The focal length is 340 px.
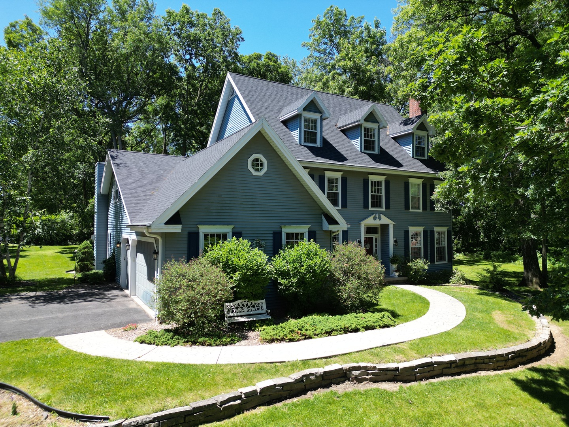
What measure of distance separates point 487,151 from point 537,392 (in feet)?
26.7

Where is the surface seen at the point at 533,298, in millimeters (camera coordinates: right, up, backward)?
(5496, -1870, -7508)

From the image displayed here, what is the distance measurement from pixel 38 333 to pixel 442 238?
21.2 meters

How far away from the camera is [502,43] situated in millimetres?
17062

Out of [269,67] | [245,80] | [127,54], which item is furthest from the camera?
[269,67]

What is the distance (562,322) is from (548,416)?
26.2 feet

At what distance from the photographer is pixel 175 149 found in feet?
130

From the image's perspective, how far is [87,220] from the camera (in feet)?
95.6

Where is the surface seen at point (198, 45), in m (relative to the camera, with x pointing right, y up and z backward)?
(-8.38, 16.43, -33.34)

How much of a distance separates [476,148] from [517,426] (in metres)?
7.95

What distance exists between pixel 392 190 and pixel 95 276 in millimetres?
16961

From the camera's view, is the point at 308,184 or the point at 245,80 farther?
the point at 245,80

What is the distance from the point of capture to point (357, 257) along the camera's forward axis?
1163 cm

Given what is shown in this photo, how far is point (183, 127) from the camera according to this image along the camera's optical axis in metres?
33.1

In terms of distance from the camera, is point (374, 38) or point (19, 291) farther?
point (374, 38)

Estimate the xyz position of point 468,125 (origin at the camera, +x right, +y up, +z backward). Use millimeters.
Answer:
(4912, 2353, -9109)

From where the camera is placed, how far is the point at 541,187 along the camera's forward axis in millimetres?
11953

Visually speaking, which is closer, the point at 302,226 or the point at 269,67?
the point at 302,226

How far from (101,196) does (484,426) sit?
20785 mm

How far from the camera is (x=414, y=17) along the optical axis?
19.5 meters

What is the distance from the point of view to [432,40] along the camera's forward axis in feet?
32.3

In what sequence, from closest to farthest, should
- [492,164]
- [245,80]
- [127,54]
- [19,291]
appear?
[492,164] → [19,291] → [245,80] → [127,54]

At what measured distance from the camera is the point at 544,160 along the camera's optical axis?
895cm
